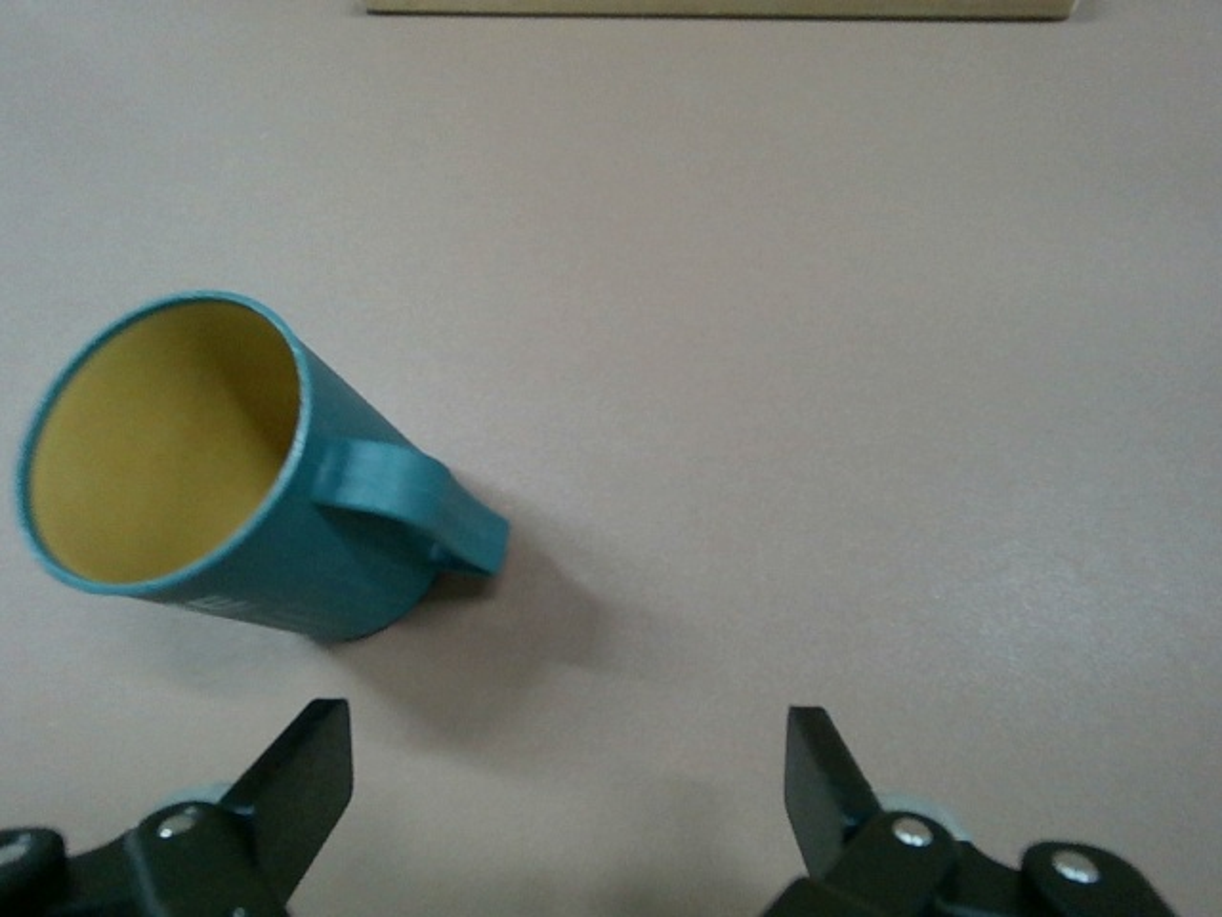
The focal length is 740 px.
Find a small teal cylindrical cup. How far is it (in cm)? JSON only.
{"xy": [205, 469], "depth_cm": 23.4}
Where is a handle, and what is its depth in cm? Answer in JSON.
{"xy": [384, 478], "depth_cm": 17.8}
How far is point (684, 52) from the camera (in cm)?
32.4
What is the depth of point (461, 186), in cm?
32.0
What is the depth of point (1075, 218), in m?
0.258
